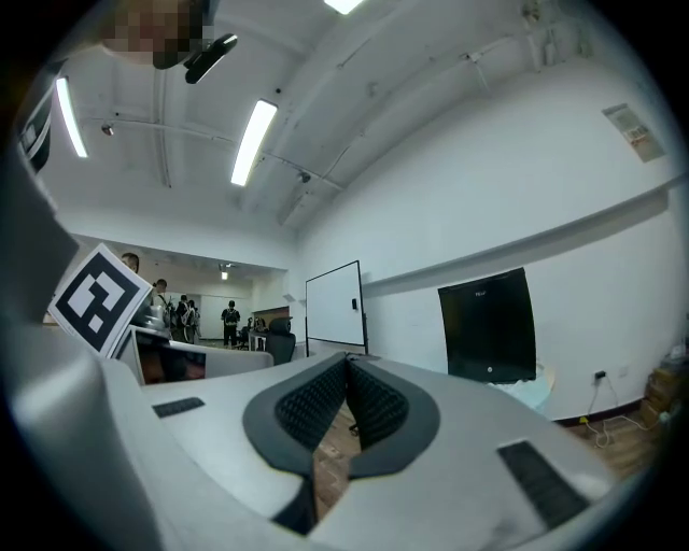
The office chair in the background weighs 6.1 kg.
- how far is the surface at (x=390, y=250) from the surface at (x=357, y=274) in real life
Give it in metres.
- about 0.42 metres
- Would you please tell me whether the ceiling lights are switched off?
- No, the ceiling lights are switched on.
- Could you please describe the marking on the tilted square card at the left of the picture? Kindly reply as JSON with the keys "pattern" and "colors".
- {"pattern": "blocky square fiducial marker", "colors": ["black", "white"]}
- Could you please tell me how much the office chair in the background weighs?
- The office chair weighs 6.1 kg.
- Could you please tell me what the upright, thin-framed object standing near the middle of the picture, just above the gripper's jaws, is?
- It is a whiteboard on a stand.
